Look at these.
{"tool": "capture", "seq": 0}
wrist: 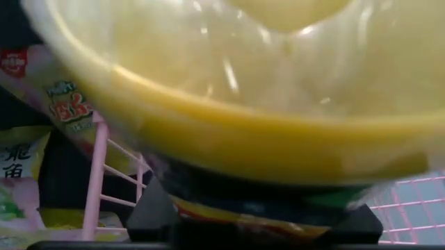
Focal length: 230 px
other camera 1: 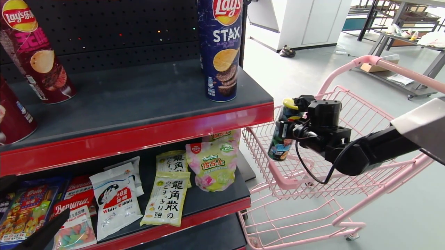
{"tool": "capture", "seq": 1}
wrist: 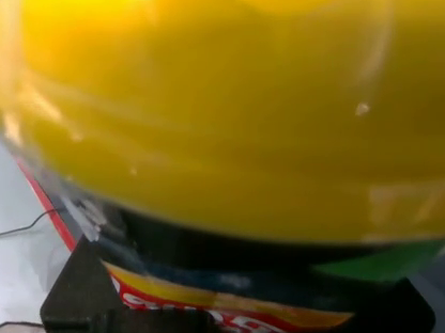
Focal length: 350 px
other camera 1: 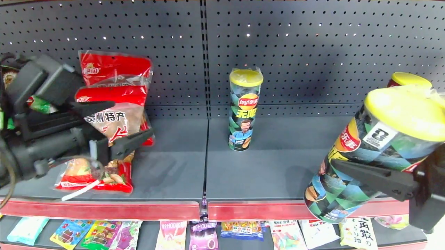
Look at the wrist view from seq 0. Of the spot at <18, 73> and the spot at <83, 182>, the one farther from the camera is the spot at <83, 182>.
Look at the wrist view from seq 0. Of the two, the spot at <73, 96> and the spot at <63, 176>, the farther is the spot at <63, 176>.
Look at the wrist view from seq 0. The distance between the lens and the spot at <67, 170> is 38.7 centimeters.
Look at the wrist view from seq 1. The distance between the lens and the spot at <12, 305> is 103.1 centimeters.
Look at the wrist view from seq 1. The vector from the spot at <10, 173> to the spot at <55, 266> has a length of 40.8 centimeters.
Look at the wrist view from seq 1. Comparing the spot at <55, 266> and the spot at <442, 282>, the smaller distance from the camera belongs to the spot at <442, 282>.
